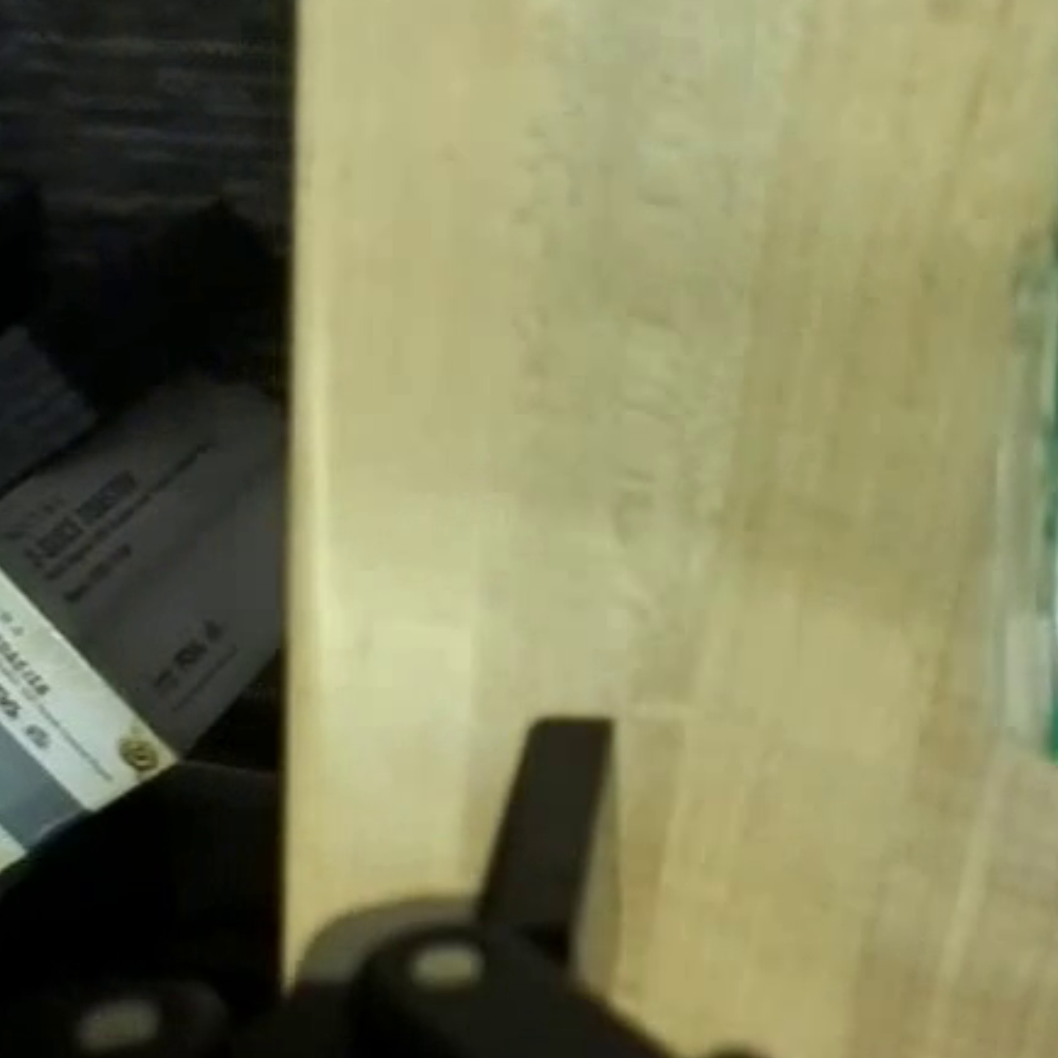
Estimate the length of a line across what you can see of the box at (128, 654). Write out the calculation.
Physical size ≈ 20.2 cm
Edge pixels: (1, 501), (197, 738)
Size in pixels = √((197 - 1)² + (738 - 501)²) = 308 px
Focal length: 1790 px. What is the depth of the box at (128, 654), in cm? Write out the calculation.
Depth = focal length × physical size / size in pixels = 1790 × 20.2 / 308 = 117.4 cm
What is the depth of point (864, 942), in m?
0.223
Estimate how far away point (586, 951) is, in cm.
13.2
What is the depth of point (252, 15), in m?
1.286
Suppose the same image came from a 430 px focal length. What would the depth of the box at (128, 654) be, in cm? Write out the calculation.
Depth = focal length × physical size / size in pixels = 430 × 20.2 / 308 = 28.2 cm
